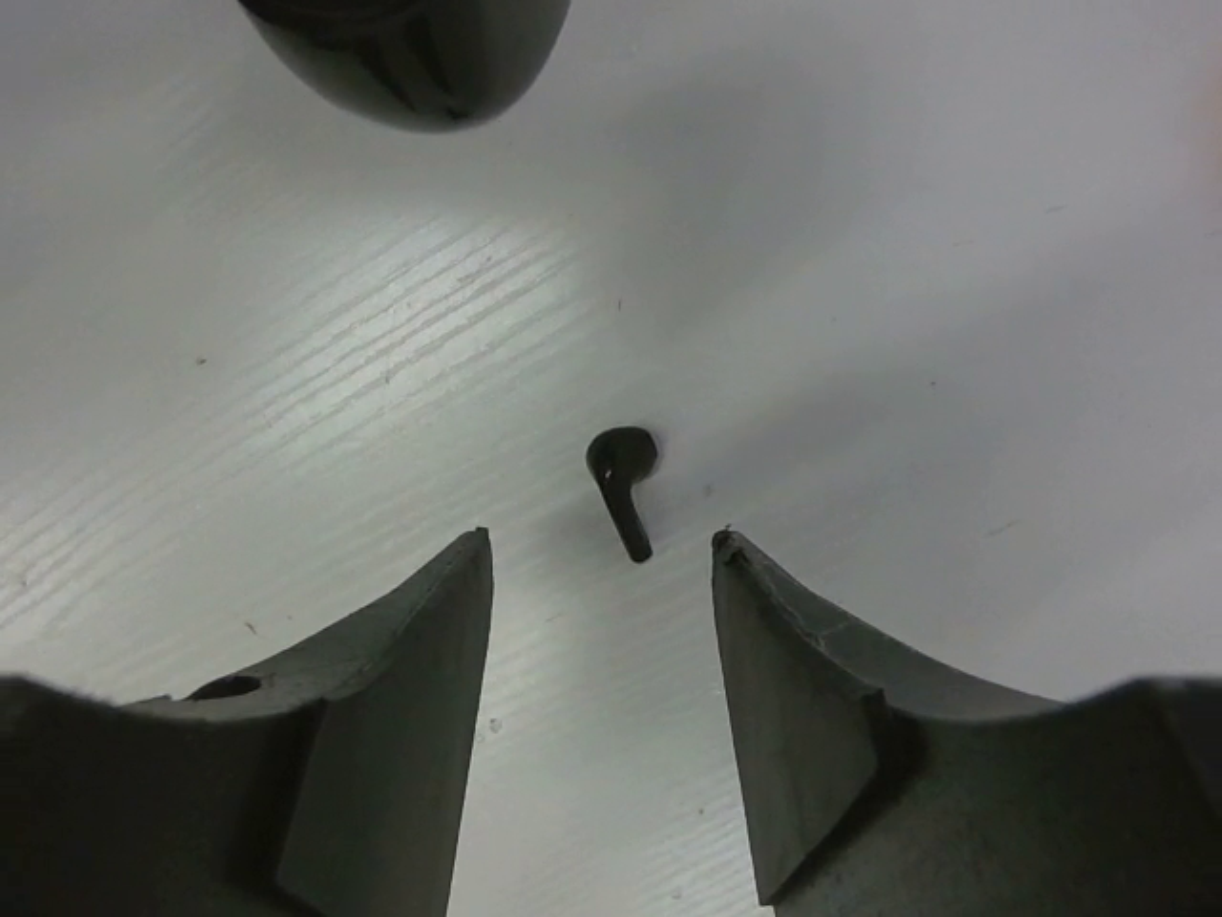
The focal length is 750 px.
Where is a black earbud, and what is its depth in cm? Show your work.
Position in the image: (623, 488)
Opposite edges: (622, 426), (622, 543)
Span in pixels = 543 - 426 = 117 px
True span ≈ 2.7 cm
Depth = focal length · true span / span in pixels = 750 · 2.7 / 117 = 17.3 cm
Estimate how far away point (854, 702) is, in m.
0.067
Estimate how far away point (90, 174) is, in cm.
17.8
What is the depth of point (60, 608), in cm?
19.4
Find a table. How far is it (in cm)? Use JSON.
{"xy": [917, 230], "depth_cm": 16.7}
